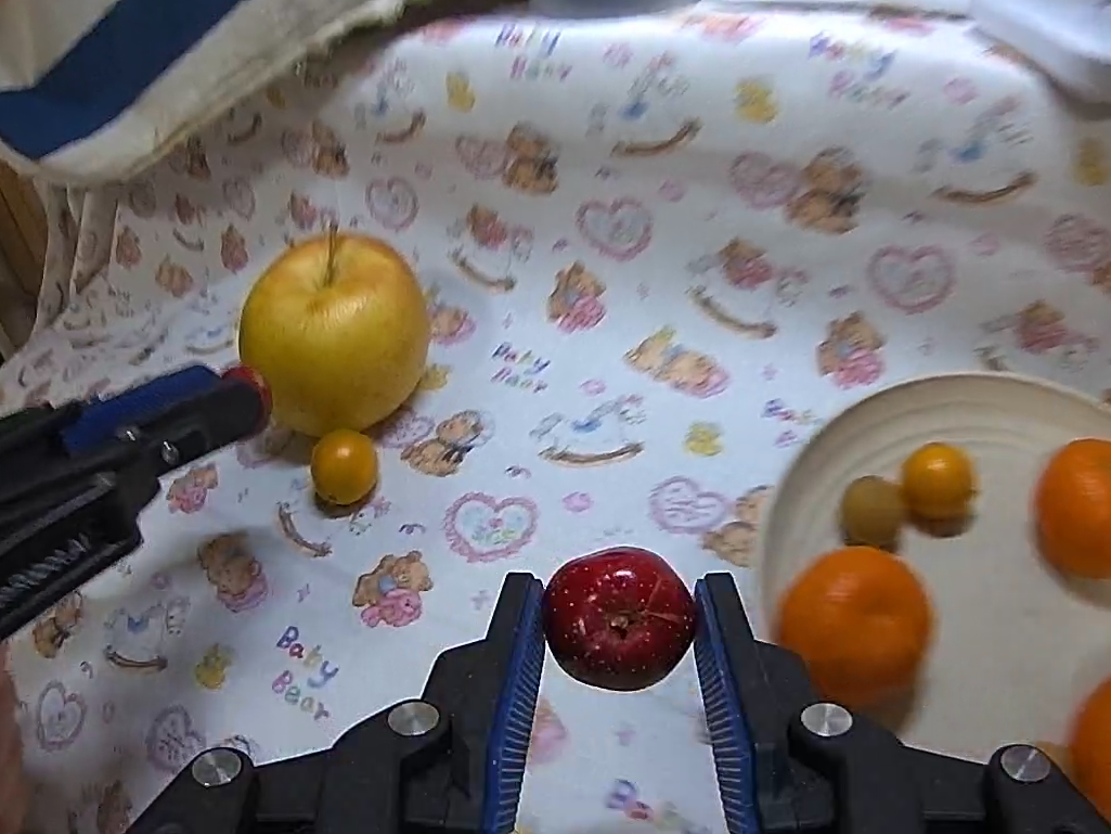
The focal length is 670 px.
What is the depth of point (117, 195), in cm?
41.6
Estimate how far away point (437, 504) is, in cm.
25.6
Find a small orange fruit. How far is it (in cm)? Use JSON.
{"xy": [343, 465], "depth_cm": 24.7}
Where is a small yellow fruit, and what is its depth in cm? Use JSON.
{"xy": [939, 479], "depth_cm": 21.0}
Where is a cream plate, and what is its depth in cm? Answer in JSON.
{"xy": [998, 629], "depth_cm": 18.8}
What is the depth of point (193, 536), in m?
0.25
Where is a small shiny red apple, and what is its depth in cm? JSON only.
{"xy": [620, 618], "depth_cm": 11.2}
